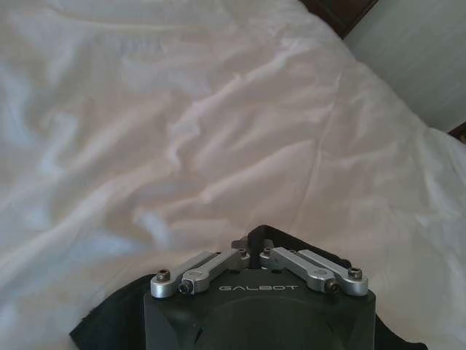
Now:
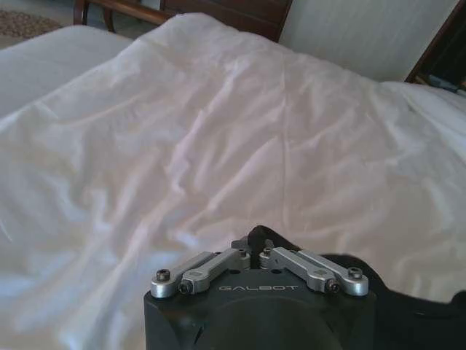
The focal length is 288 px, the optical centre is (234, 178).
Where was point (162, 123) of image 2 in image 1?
[188, 70]
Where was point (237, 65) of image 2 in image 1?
[296, 45]
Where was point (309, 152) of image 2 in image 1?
[339, 173]
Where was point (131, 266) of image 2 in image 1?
[62, 241]
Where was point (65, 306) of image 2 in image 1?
out of view
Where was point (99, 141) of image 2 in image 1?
[100, 58]
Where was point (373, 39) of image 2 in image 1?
[432, 81]
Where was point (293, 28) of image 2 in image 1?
[359, 36]
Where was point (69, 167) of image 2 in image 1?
[43, 72]
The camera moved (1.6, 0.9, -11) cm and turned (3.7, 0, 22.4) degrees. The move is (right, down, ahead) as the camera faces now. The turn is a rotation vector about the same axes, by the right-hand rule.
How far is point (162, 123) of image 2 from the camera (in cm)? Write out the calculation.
In image 1: (188, 70)
Lens distortion: small
With the camera's turn undone = (188, 70) rotated by (-3.7, 0, -22.4) degrees = (155, 115)
Disparity in y = 115 - 123 = -8 px, too small to triangulate
Estimated depth ≈ 56.6 cm
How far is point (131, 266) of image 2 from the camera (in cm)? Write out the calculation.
In image 1: (62, 241)
Lens distortion: small
With the camera's turn undone = (62, 241) rotated by (-3.7, 0, -22.4) degrees = (99, 323)
Disparity in y = 323 - 266 = 57 px
Pixels from centre = 323 - 178 = 145 px
Depth = (focal length * move down - pixels from centre * move ahead) / disparity = (288 * 0.9 - 145 * (-11)) / 57 = (259.2 - (-1595)) / 57 = 1854.2 / 57 = 32.5 cm
